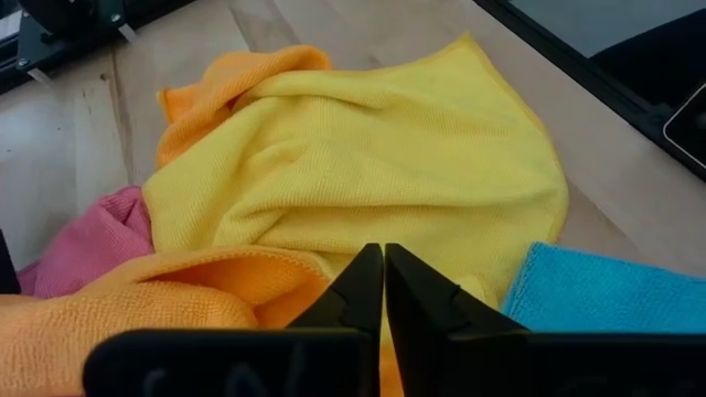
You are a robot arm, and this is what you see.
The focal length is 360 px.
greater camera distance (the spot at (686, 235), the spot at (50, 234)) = spot at (50, 234)
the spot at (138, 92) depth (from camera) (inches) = 13.7
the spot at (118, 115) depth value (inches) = 13.3
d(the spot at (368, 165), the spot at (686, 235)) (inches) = 6.9
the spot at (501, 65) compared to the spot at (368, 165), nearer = spot at (368, 165)
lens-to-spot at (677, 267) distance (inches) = 7.2
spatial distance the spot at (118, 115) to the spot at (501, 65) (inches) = 13.5
